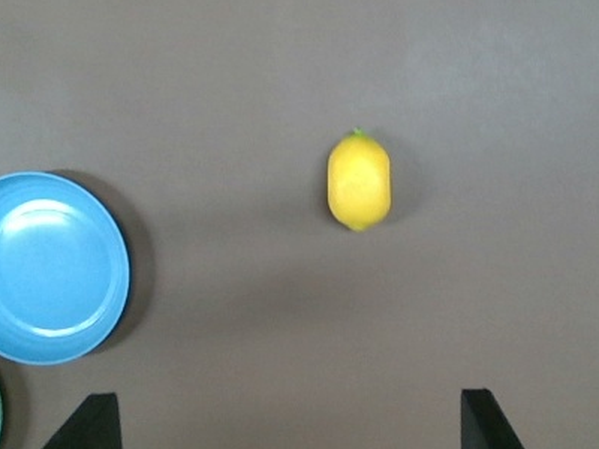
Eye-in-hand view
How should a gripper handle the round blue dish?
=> Grip it gently by the rim and keep it level so that it doesn't slip or tip.
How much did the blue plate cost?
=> The photo can't tell us what the plate cost.
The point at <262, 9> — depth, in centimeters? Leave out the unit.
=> 56
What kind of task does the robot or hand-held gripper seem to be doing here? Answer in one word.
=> Grasping
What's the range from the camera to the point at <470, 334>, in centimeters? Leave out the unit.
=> 58
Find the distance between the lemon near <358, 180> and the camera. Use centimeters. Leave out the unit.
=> 51
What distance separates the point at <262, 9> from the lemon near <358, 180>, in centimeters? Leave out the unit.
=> 20
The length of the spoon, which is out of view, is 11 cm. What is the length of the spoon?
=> 11 cm
